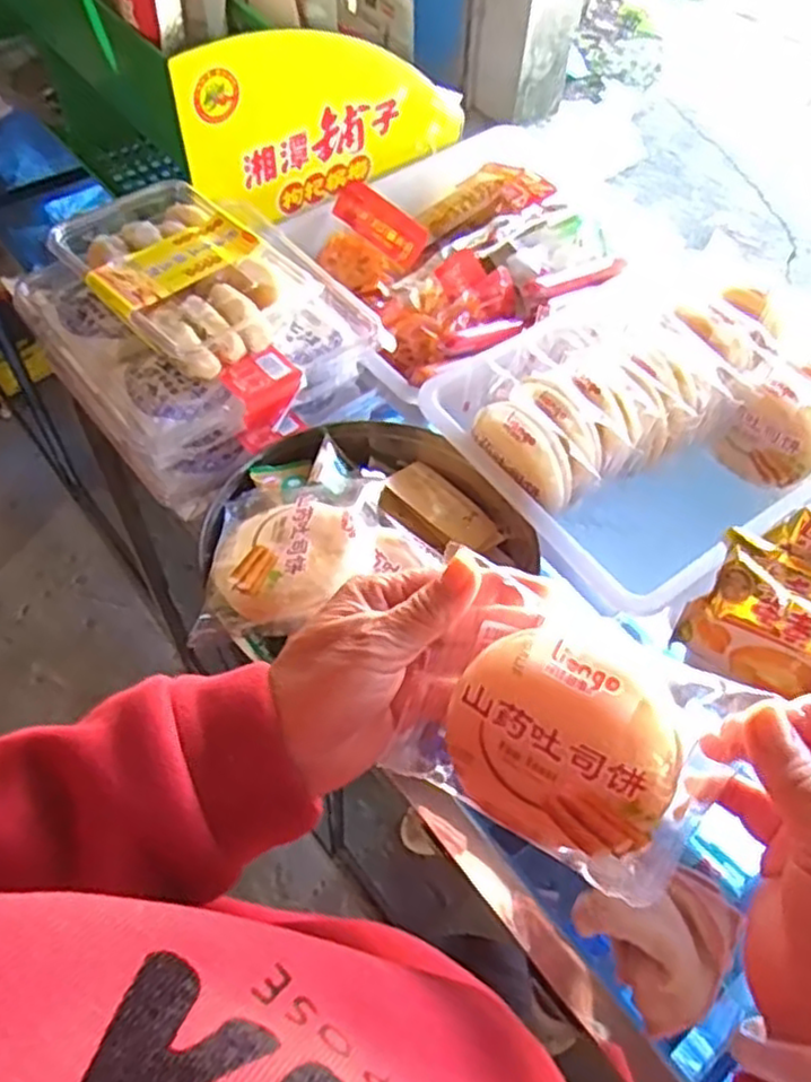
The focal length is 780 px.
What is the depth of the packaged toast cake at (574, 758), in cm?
32.0
